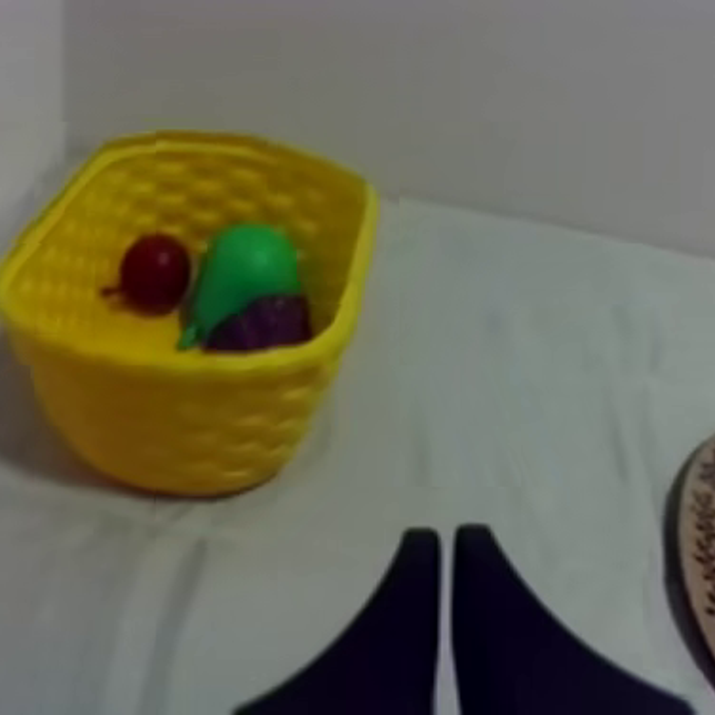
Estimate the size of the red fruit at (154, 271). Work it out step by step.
Physical size ≈ 5.2 cm
Endpoints: (151, 315), (158, 235)
Size in the image = √((158 − 151)² + (315 − 235)²) = 80 px
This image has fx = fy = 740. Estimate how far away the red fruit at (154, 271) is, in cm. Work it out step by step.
Distance = focal length × physical size / size in the image = 740 × 5.2 / 80 = 48.1 cm
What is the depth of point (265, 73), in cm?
61.1
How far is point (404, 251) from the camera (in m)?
0.598
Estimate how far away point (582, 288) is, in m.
0.594
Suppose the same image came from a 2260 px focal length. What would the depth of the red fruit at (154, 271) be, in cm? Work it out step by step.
Distance = focal length × physical size / size in the image = 2260 × 5.2 / 80 = 146.9 cm
